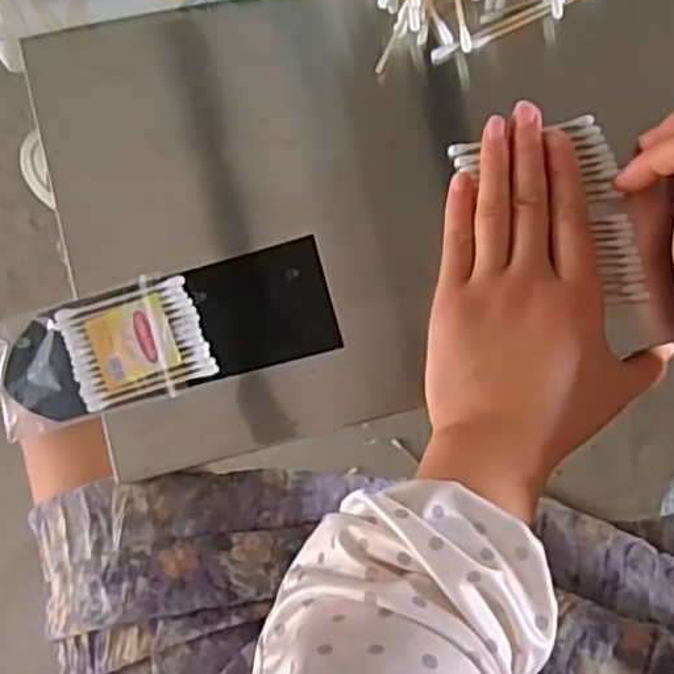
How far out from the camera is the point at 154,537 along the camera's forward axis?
398 millimetres

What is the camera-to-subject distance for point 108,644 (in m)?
0.374

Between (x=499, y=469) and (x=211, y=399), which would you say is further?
(x=211, y=399)

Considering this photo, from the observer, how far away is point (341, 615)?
0.251 metres

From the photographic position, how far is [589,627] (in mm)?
368

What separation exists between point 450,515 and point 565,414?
0.326 feet

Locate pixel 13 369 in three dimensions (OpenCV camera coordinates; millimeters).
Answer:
(-176, 18, 407)

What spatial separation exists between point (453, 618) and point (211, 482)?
0.209 meters

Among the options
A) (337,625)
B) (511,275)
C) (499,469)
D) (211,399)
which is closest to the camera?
(337,625)

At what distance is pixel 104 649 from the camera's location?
1.230 ft

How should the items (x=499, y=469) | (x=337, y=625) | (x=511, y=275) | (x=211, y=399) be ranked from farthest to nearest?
(x=211, y=399) > (x=511, y=275) > (x=499, y=469) > (x=337, y=625)

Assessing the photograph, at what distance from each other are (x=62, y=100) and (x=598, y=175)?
29.0cm

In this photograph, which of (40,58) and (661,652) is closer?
(661,652)

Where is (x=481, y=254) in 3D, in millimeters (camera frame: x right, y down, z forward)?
(69, -39, 360)

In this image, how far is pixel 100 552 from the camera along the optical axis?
1.307 ft

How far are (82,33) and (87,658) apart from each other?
334 mm

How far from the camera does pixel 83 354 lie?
39.5 cm

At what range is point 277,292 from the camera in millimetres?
388

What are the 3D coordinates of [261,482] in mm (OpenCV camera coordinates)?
(-44, 85, 435)

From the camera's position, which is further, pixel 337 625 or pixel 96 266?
pixel 96 266

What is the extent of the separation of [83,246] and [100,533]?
0.512ft

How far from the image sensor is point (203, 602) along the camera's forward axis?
1.251ft

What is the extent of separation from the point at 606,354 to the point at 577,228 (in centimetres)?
6.1
